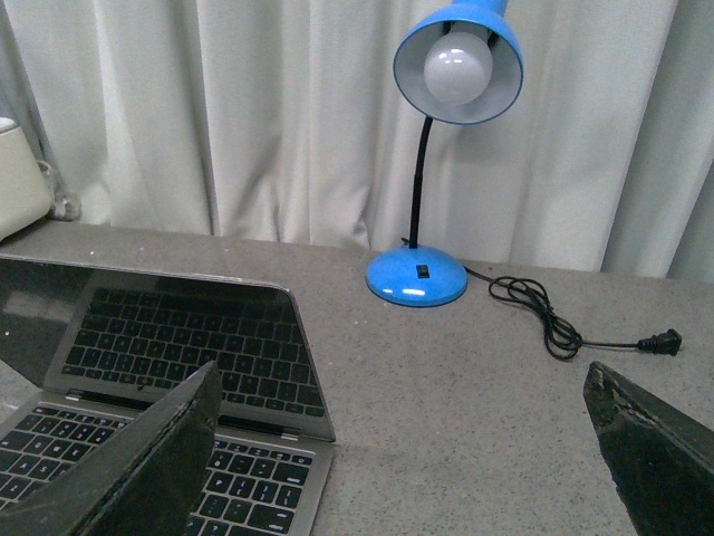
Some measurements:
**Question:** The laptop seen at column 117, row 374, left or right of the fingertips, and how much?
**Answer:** My estimate is 202 millimeters left.

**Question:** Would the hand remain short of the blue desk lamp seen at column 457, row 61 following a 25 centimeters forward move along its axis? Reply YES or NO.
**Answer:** YES.

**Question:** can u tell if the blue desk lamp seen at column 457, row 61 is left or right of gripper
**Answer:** The answer is right.

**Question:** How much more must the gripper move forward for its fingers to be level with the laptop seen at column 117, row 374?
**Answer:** About 191 millimeters.

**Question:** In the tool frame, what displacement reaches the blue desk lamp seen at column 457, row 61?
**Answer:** You'd move 77 millimeters right, 37 millimeters up and 347 millimeters forward.

